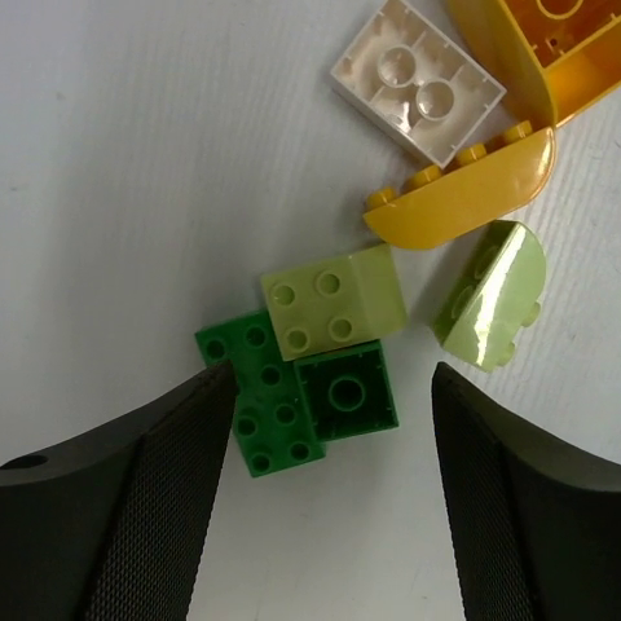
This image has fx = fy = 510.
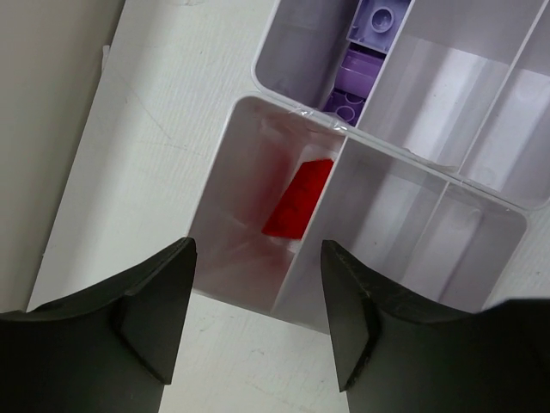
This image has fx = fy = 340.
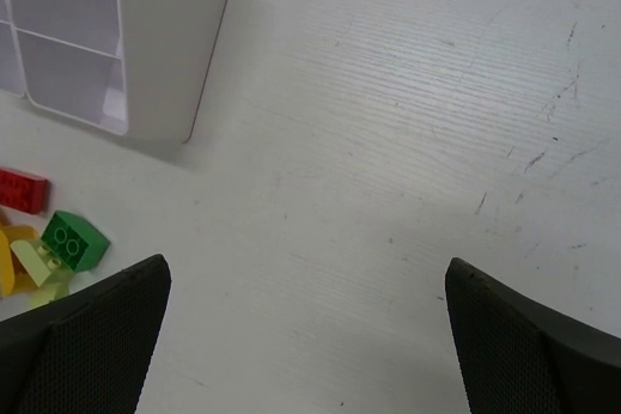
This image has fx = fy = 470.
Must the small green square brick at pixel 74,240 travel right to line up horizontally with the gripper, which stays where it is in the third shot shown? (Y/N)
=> Y
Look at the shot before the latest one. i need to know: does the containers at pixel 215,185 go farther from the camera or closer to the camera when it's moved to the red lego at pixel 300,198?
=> farther
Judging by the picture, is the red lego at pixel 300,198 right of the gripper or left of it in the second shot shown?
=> right
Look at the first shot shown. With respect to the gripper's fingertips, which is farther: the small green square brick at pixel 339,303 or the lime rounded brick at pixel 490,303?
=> the lime rounded brick
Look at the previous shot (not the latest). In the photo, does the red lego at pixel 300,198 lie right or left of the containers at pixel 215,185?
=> right
